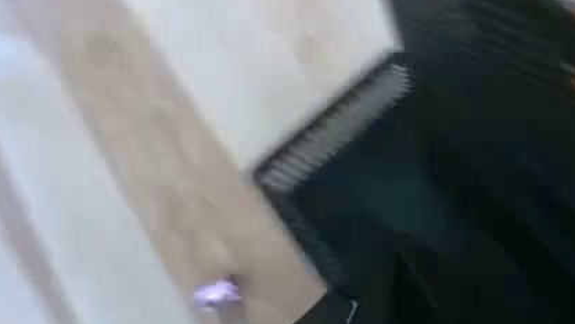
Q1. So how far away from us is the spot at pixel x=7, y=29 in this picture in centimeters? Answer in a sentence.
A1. The estimated depth of the spot at pixel x=7, y=29 from the camera is 24.1 cm.

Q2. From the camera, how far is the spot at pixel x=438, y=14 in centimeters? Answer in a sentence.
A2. In camera coordinates, the spot at pixel x=438, y=14 has a depth of 15.8 cm.

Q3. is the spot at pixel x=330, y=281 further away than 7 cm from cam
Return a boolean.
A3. True

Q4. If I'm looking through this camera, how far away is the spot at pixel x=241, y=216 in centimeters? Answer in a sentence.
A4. The z-distance from the camera to the spot at pixel x=241, y=216 is 17.0 cm.

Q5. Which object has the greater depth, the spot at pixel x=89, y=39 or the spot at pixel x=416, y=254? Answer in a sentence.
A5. In this photo, of the spot at pixel x=89, y=39 and the spot at pixel x=416, y=254, the more distant one is the spot at pixel x=89, y=39.

